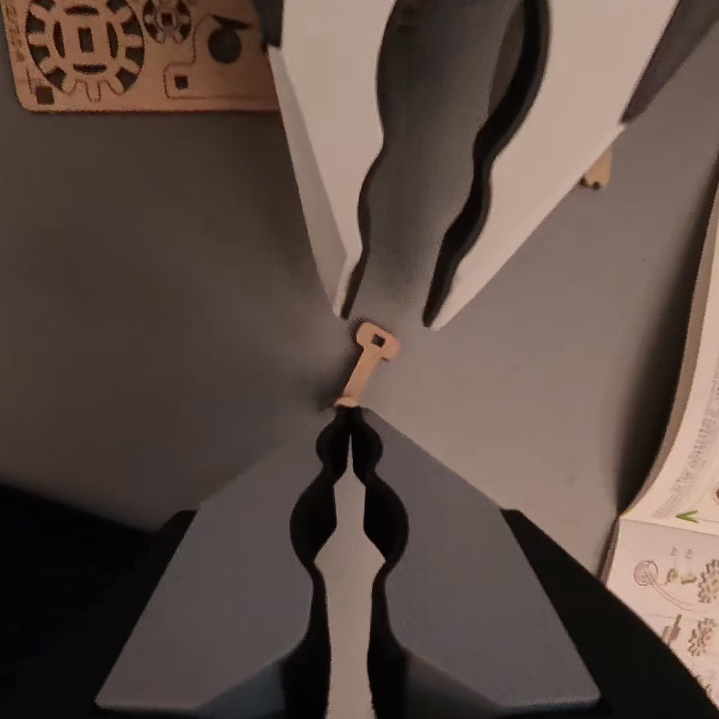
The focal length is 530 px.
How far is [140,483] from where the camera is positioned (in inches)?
6.60

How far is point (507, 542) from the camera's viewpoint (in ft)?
0.275

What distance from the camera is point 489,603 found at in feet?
0.236

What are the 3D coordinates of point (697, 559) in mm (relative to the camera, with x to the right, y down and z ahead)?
(130, 79, 192)

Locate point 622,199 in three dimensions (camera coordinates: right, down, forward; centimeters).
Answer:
(8.8, -4.9, 18.9)

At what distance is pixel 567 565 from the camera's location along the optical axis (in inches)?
3.12

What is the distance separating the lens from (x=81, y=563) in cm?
14.8

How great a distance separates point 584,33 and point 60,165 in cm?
13.9

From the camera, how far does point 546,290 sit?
7.32 inches

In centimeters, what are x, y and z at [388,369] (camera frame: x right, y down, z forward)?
(1.0, 0.6, 17.9)

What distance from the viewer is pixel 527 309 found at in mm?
185

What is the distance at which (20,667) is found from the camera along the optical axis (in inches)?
5.65

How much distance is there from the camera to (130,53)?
166mm
